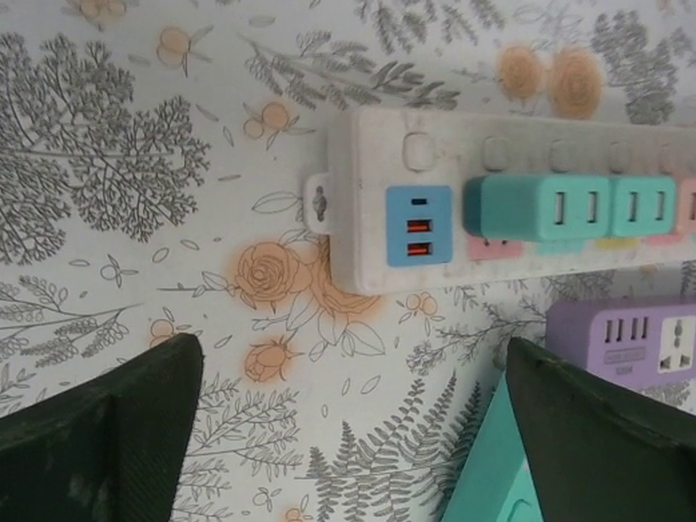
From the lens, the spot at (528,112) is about 29cm away.
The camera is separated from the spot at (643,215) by 22cm.
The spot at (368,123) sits 21cm from the camera.
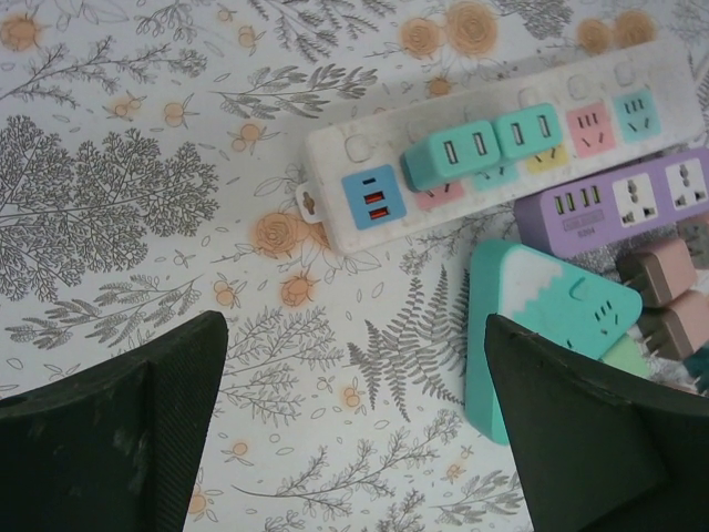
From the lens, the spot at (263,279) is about 28cm away.
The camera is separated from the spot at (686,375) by 36cm.
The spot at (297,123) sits 29cm from the camera.
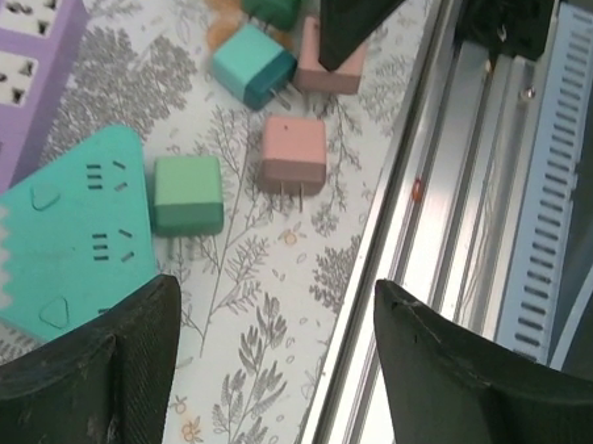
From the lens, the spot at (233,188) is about 34cm away.
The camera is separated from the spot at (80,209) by 28cm.
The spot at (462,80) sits 40cm from the camera.
